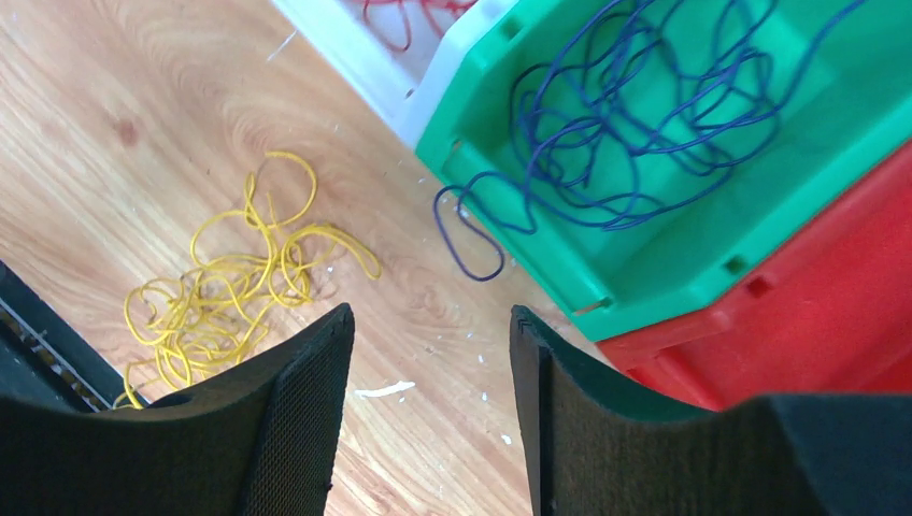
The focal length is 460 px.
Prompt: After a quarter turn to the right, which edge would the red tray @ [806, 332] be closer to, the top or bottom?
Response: bottom

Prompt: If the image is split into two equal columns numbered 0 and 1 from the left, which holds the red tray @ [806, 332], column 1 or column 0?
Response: column 1

